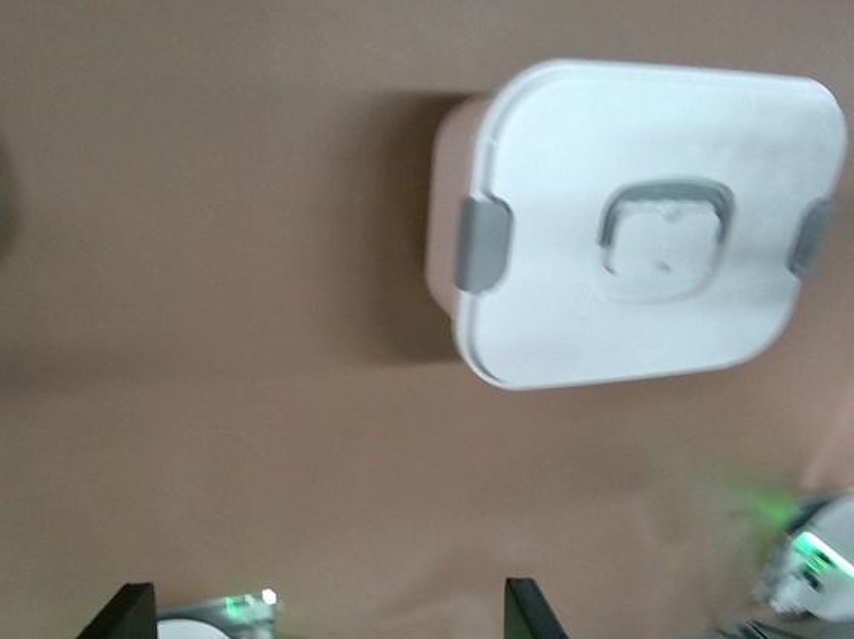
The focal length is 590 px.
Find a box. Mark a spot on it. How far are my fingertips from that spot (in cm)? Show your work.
Where the fingertips would meet: at (334, 591), depth ≈ 16.4 cm
Box: at (640, 134), depth ≈ 40.5 cm
Ahead = object depth - fingertip depth = 40.5 - 16.4 = 24.1 cm
Right of the fingertips ≈ 19.6 cm
Down from the fingertips ≈ -22.4 cm
Distance = √(ahead² + right² + down²) = √(24.1² + 19.6² + (-22.4)²) = 38.3 cm
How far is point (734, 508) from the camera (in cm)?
87.9
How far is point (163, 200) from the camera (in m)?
0.477
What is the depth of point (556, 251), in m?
0.420
